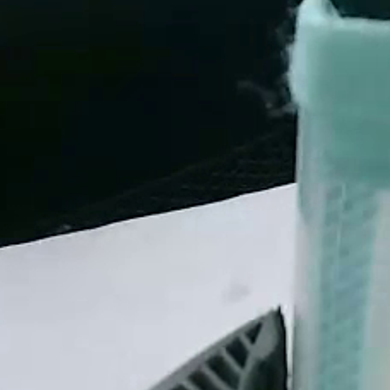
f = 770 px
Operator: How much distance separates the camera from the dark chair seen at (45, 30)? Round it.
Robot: ~63 cm
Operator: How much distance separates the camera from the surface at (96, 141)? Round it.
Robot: ~73 cm
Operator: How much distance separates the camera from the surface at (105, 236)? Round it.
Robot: ~54 cm
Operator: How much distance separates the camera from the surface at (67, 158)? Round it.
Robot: ~73 cm
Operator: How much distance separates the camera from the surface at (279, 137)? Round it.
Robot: ~82 cm
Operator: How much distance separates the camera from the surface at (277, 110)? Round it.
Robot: ~79 cm
